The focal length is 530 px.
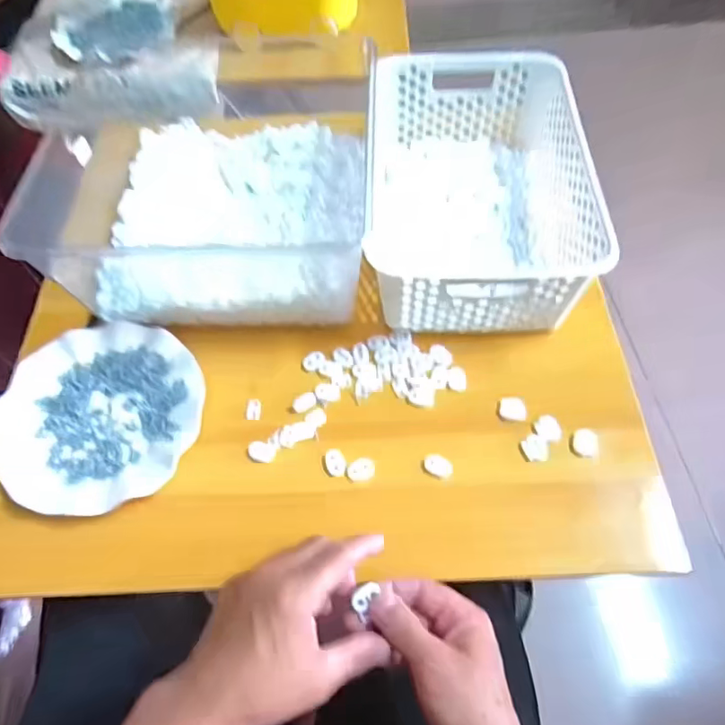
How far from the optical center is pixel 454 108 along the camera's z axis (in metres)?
0.625

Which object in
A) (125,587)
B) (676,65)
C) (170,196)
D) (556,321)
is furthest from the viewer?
(676,65)

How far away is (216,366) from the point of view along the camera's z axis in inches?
20.29

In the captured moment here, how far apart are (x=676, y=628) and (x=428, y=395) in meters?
0.784

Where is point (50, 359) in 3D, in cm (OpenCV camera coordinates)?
(-29.8, -0.3, 51.1)

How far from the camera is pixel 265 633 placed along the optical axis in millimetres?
320

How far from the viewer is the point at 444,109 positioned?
0.627m

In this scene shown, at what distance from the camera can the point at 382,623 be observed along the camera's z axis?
0.370 metres

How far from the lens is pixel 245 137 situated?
2.095 ft

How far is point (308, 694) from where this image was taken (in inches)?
12.76

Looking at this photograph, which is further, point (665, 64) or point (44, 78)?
point (665, 64)

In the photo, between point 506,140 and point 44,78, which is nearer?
point 506,140

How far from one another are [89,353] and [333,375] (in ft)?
0.785

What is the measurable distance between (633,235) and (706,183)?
244 millimetres

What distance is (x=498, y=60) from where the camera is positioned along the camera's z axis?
0.586 metres

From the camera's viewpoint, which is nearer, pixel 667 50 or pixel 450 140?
pixel 450 140

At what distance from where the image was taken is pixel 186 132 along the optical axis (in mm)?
636

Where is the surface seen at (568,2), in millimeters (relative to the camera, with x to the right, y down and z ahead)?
(718, -1256, 1862)

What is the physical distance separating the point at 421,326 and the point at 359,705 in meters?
0.332

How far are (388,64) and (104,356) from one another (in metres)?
0.433

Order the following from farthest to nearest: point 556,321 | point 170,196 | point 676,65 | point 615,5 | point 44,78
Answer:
point 615,5, point 676,65, point 44,78, point 170,196, point 556,321

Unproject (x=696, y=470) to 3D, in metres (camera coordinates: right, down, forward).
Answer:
(0.938, 0.303, 1.499)

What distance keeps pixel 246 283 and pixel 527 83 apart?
391 mm
